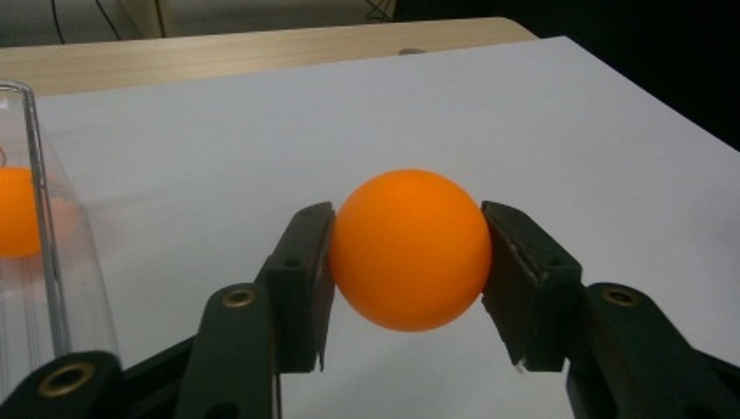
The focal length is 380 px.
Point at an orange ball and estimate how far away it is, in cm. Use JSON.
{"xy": [409, 250], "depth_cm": 7.1}
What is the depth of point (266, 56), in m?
0.375
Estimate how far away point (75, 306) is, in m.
0.172
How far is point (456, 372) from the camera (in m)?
0.192
